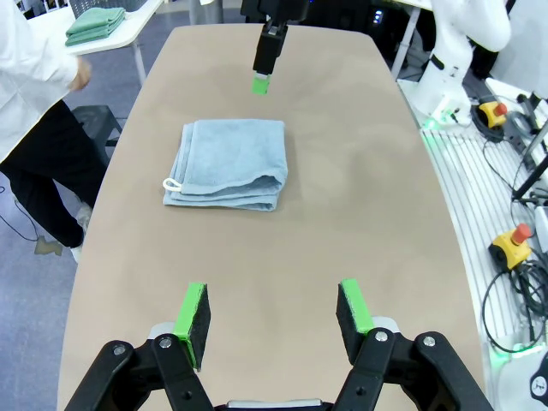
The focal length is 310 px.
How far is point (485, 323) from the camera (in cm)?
50.8
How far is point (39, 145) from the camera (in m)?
0.653
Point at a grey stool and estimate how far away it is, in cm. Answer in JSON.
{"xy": [98, 120], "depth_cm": 123.1}
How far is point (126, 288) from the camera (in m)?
0.384
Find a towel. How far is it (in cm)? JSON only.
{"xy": [231, 164], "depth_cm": 50.5}
